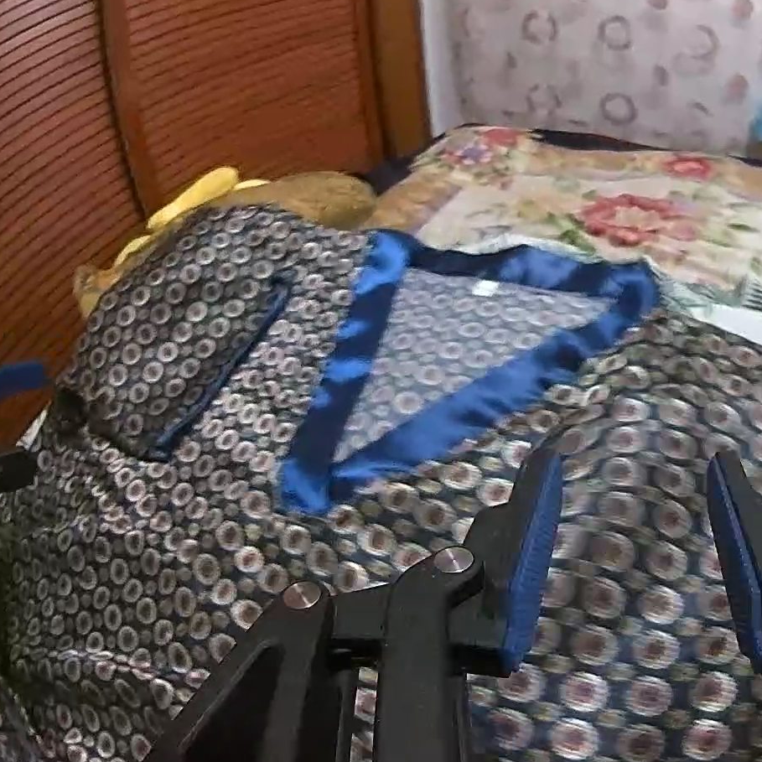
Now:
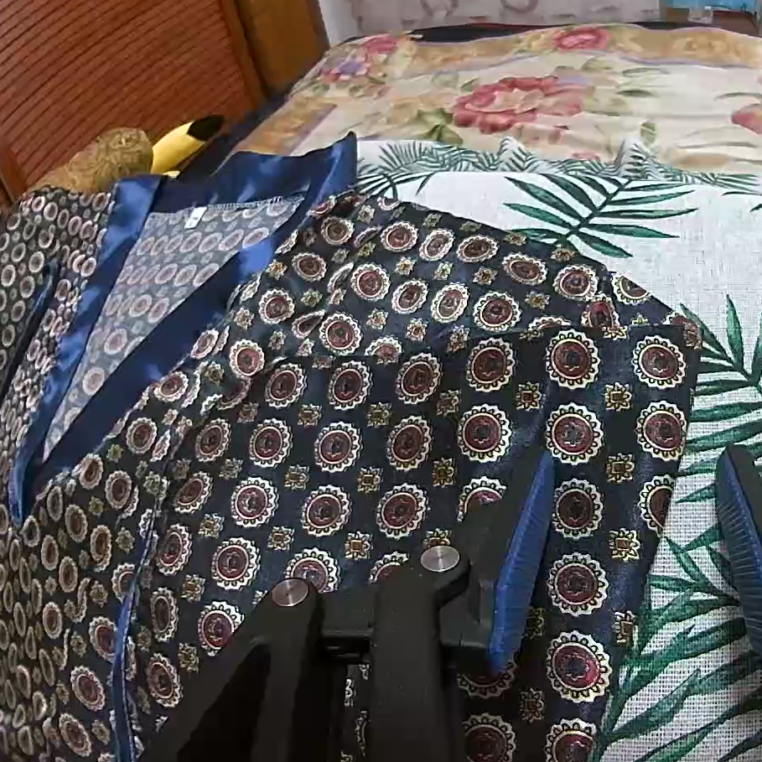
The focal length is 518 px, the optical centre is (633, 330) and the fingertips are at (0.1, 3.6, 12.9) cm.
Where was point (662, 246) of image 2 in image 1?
out of view
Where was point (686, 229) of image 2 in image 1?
out of view
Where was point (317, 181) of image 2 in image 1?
[630, 293]
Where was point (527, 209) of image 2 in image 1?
out of view
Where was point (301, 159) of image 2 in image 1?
[595, 268]
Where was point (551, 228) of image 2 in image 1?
out of view
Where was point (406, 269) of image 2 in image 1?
[728, 368]
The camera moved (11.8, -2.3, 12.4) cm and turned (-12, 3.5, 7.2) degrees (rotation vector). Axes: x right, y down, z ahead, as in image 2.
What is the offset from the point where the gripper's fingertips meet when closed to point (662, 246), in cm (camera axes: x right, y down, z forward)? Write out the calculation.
In image 1: out of view, so can't triangulate
Estimated depth ≈ 18.0 cm
Right of the camera = (x - centre x) × depth / focal length = (662 - 633) × 18.0 / 518 = 1.0 cm
Down from the camera = (y - centre y) × depth / focal length = (246 - 330) × 18.0 / 518 = -2.9 cm
Offset = (right, down, depth) - fingertips = (1.0, -2.9, 18.0) - (0.1, 3.6, 12.9) = (0.9, -6.5, 5.1) cm
Between the fingers? no
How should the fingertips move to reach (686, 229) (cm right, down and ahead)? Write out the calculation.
In image 1: out of view, so can't triangulate
Estimated depth ≈ 18.6 cm
Right of the camera = (x - centre x) × depth / focal length = (686 - 633) × 18.6 / 518 = 1.9 cm
Down from the camera = (y - centre y) × depth / focal length = (229 - 330) × 18.6 / 518 = -3.6 cm
Offset = (right, down, depth) - fingertips = (1.9, -3.6, 18.6) - (0.1, 3.6, 12.9) = (1.8, -7.2, 5.7) cm
Between the fingers? no
